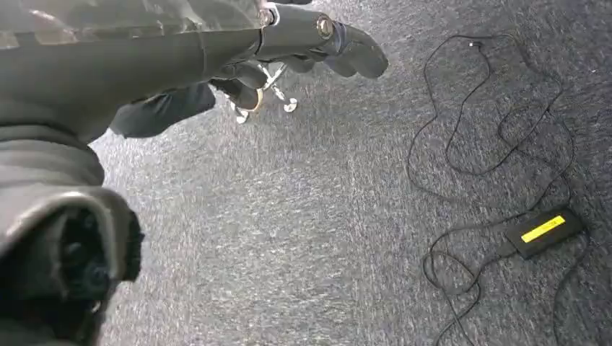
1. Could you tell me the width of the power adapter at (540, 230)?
5.4 cm
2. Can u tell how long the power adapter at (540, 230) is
11.5 cm
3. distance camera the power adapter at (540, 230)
55.4 cm
